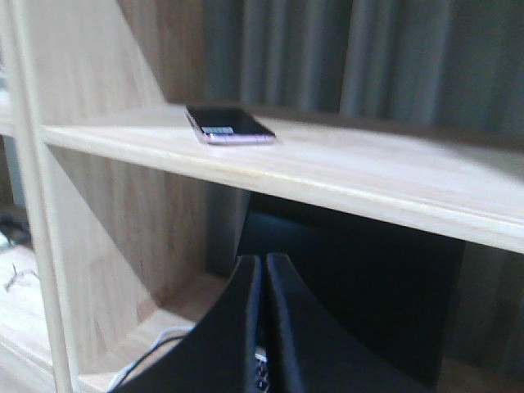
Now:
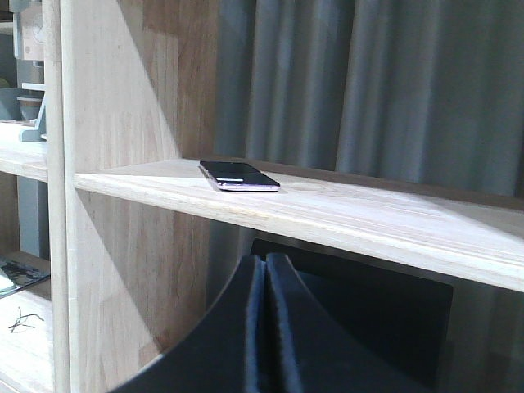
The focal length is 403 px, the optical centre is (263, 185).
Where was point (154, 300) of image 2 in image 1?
[149, 256]
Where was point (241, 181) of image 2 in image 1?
[231, 132]
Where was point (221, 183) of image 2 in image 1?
[207, 136]
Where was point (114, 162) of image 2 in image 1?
[88, 112]
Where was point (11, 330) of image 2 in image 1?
[7, 289]
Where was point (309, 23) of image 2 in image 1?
out of view
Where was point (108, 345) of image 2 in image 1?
[102, 305]
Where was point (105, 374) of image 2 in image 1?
[101, 334]
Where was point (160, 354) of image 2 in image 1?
[160, 309]
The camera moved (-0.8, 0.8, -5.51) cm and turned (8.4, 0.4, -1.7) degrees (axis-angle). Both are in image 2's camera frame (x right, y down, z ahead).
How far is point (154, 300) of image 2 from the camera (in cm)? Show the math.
Match in image 1: (149, 256)
Lens distortion: small
Without the rotation = (149, 256) rotated by (-8.4, -0.4, 1.7) degrees = (139, 316)
Shift in y = 316 - 300 = 16 px
Pixels from centre = 316 - 185 = 131 px
Depth = (focal length * move down - pixels from centre * move ahead) / shift = (403 * 0.8 - 131 * (-5.51)) / 16 = (322.4 - (-721.81)) / 16 = 1044.21 / 16 = 65.3 cm
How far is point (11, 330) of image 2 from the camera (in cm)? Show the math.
Match in image 1: (7, 289)
Lens distortion: small
Without the rotation = (7, 289) rotated by (-8.4, -0.4, 1.7) degrees = (-14, 347)
Shift in x = -14 - 11 = -25 px
Pixels from centre = -14 - 263 = -277 px
Depth = (focal length * move right - pixels from centre * move ahead) / shift = (403 * (-0.8) - (-277) * (-5.51)) / (-25) = (-322.4 - 1526.27) / (-25) = -1848.67 / (-25) = 73.9 cm
